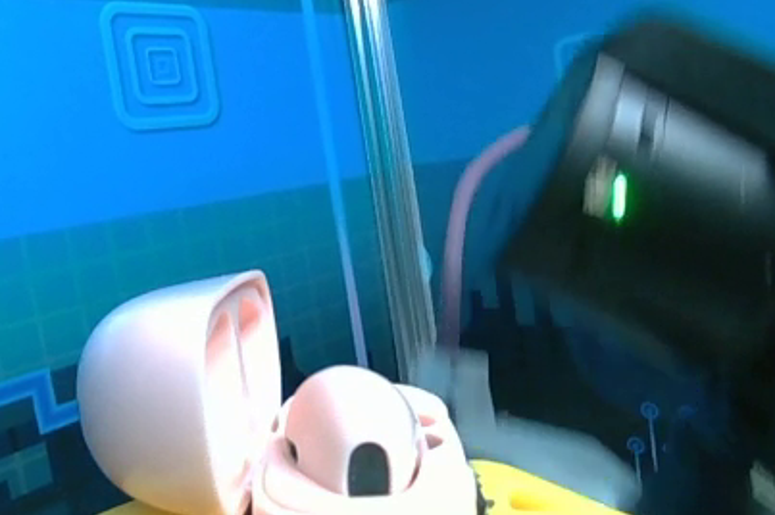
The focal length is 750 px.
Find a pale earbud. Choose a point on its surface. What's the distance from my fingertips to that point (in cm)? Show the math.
Where the fingertips would meet: at (367, 508), depth ~ 9.3 cm
Pale earbud: at (350, 425), depth ~ 6.8 cm
Forward = object depth - fingertip depth = 6.8 - 9.3 = -2.5 cm
Right of the fingertips ~ -0.2 cm
Down from the fingertips ~ -1.7 cm
Distance = sqrt(forward**2 + right**2 + down**2) = sqrt((-2.5)**2 + (-0.2)**2 + (-1.7)**2) = 3.0 cm
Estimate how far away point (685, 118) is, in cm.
16.0
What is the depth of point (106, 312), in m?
0.638
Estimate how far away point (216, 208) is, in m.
0.731
